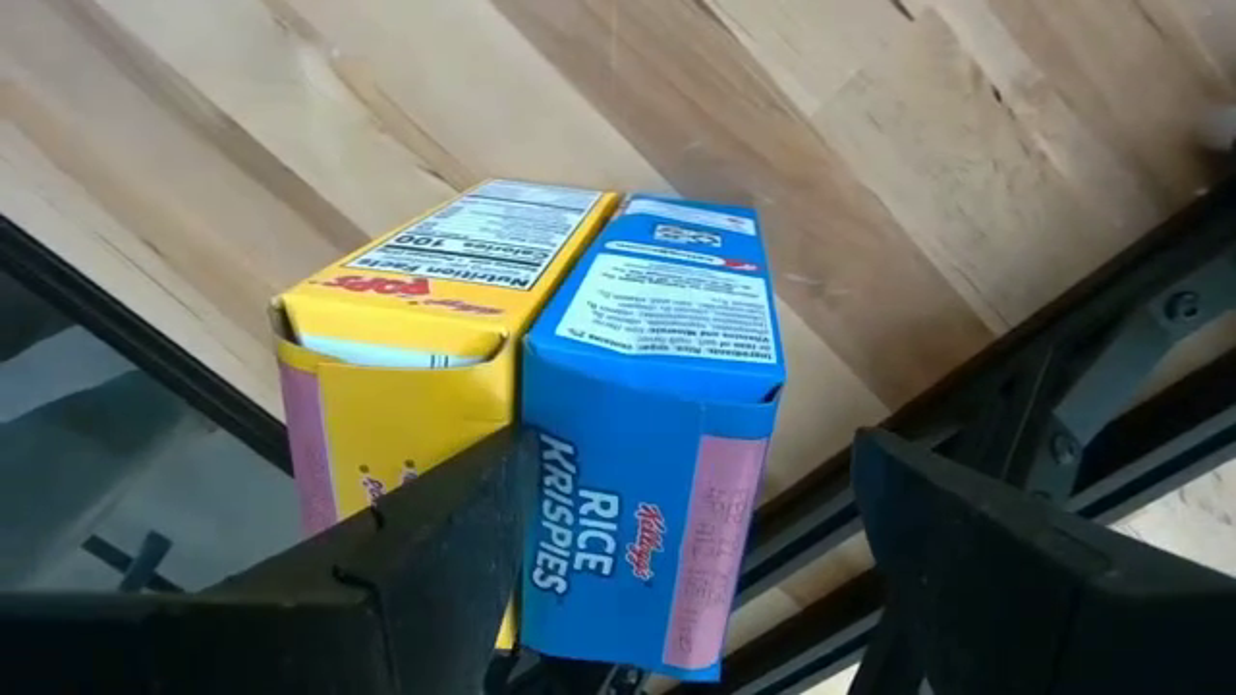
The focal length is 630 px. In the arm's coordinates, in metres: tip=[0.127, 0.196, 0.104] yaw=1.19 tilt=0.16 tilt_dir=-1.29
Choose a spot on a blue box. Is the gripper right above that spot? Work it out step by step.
Blue box: pixel (657, 425)
Spot straight below the gripper: (688, 455)
Gap right in the picture: about -0.005 m
Gap up in the picture: about 0.009 m
Picture right, in the arm's axes = (cos(yaw), sin(yaw)) = (cos(1.19), sin(1.19)) = (0.372, 0.928)
Picture up, in the arm's axes = (-sin(yaw), cos(yaw)) = (-0.928, 0.372)
Move = gap right * picture right + gap up * picture up = -0.005 * (0.372, 0.928) + 0.009 * (-0.928, 0.372) = (-0.010, -0.001) m
Target = tip + move = (0.127, 0.196) + (-0.010, -0.001) = (0.117, 0.195) m
Length of the move = sqrt((-0.010)^2 + (-0.001)^2) = 0.010 m
Lined up (within 0.02 m)? 0.010 < 0.02, so yes
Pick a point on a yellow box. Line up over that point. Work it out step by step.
Yellow box: pixel (418, 387)
Spot straight below the gripper: (688, 455)
Gap right in the picture: about -0.044 m
Gap up in the picture: about 0.014 m
Picture right, in the arm's axes = (cos(yaw), sin(yaw)) = (cos(1.19), sin(1.19)) = (0.372, 0.928)
Picture up, in the arm's axes = (-sin(yaw), cos(yaw)) = (-0.928, 0.372)
Move = gap right * picture right + gap up * picture up = -0.044 * (0.372, 0.928) + 0.014 * (-0.928, 0.372) = (-0.029, -0.036) m
Target = tip + move = (0.127, 0.196) + (-0.029, -0.036) = (0.098, 0.160) m
Length of the move = sqrt((-0.029)^2 + (-0.036)^2) = 0.046 m
Lined up already (within 0.02 m)? 0.046 >= 0.02, so no
